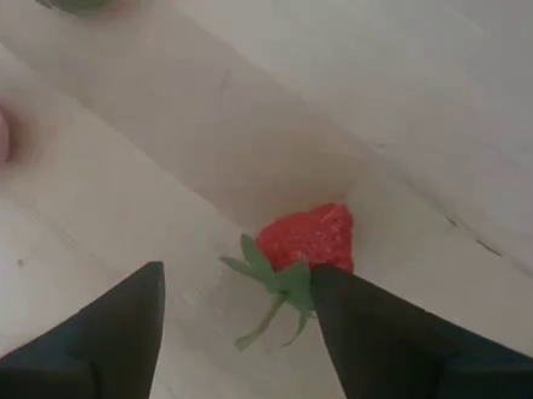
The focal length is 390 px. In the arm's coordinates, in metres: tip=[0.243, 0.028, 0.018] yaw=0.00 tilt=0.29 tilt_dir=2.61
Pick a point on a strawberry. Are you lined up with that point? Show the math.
Strawberry: pixel (305, 240)
Spot straight below the gripper: (259, 258)
Error right in the image ≈ 0.015 m
Error up in the image ≈ 0.008 m
Image right, in the arm's axes = (cos(yaw), sin(yaw)) = (cos(0.00), sin(0.00)) = (1.000, 0.000)
Image up, in the arm's axes = (-sin(yaw), cos(yaw)) = (0.000, 1.000)
Move = error right × image right + error up × image up = 0.015 × (1.000, 0.000) + 0.008 × (0.000, 1.000) = (0.015, 0.008) m
Target = tip + move = (0.243, 0.028) + (0.015, 0.008) = (0.258, 0.036) m
Distance to move = √(0.015² + 0.008²) = 0.017 m
Lined up (within 0.02 m)? 0.017 < 0.02, so yes
